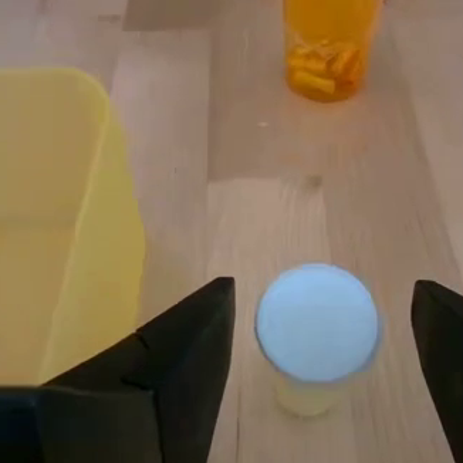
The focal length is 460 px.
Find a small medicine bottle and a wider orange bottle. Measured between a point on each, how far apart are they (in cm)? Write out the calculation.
Small medicine bottle: pixel (314, 328), depth ≈ 9.8 cm
Wider orange bottle: pixel (338, 27), depth ≈ 18.2 cm
Offset in the image plane ≈ 10.1 cm
Depth offset = 18.2 - 9.8 = 8.4 cm
Total distance = sqrt(offset in the image plane^2 + depth offset^2) = sqrt(10.1^2 + 8.4^2) = 13.1 cm
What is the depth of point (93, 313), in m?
0.114
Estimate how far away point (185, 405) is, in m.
0.072
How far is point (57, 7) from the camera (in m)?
0.253
